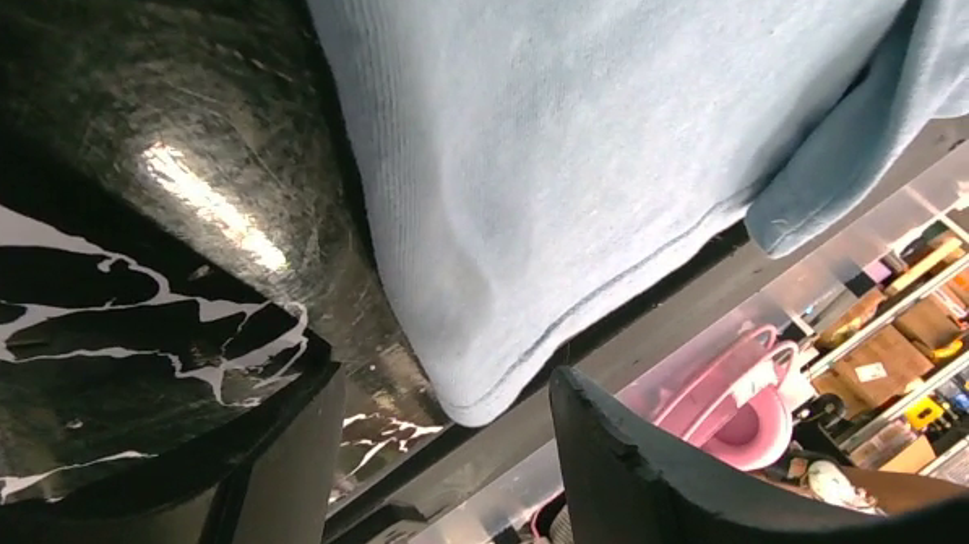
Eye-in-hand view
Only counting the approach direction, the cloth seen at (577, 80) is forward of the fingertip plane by 0.020 m.
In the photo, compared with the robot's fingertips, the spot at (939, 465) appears lower.
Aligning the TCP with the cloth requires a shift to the right.
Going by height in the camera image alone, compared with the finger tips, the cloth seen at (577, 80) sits higher.
